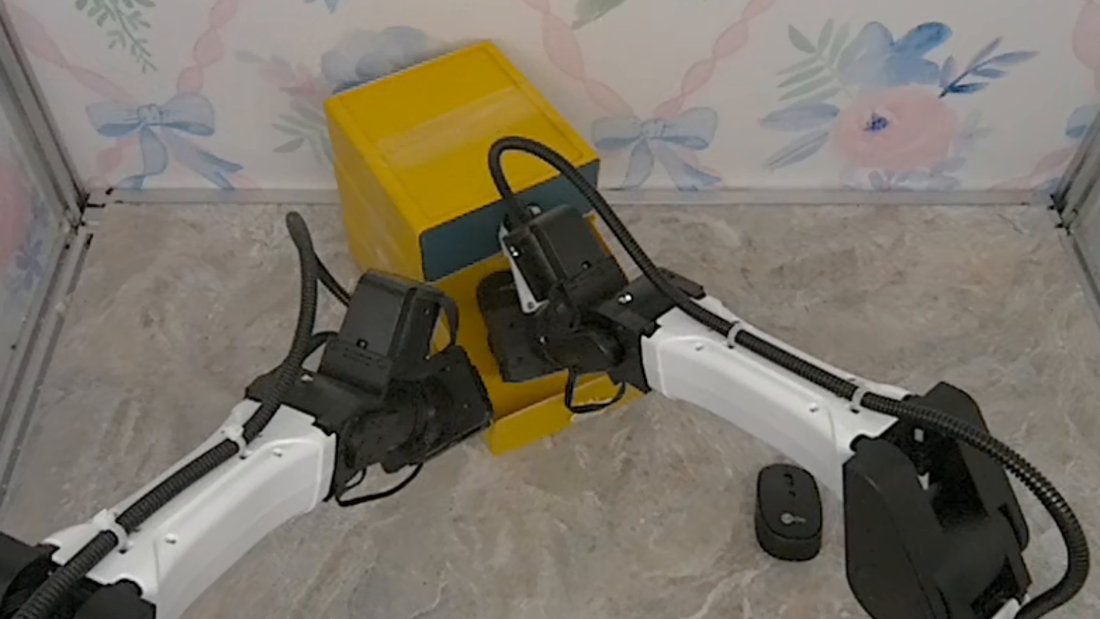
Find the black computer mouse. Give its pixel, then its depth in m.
(789, 497), 0.967 m
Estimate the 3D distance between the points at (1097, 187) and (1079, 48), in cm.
18.8
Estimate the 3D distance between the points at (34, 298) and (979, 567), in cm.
103.0
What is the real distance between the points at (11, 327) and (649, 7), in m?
0.775
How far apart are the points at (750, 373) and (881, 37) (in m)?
0.608
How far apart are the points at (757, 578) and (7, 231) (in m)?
0.865
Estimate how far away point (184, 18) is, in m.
1.086
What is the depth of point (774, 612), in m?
0.922
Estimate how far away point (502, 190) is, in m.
0.865
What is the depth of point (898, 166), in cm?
124.8
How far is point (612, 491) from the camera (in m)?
0.995
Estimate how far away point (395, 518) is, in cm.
98.1
